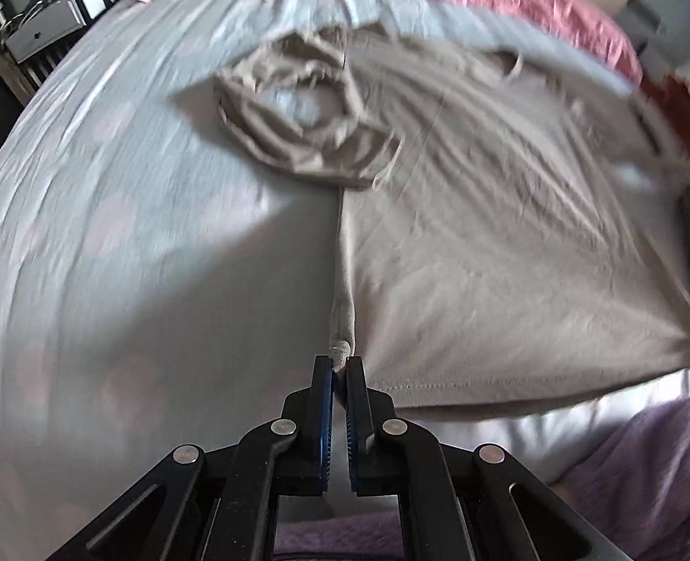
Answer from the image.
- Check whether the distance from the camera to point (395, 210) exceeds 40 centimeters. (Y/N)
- N.
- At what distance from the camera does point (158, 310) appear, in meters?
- Approx. 0.235 meters.
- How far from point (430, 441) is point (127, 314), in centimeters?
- Approx. 27.0 centimeters.
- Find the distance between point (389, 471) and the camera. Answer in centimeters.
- Approx. 6.3 centimeters.
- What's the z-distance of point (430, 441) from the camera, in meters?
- Approx. 0.067 meters.
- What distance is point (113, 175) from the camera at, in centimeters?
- Approx. 27.3 centimeters.
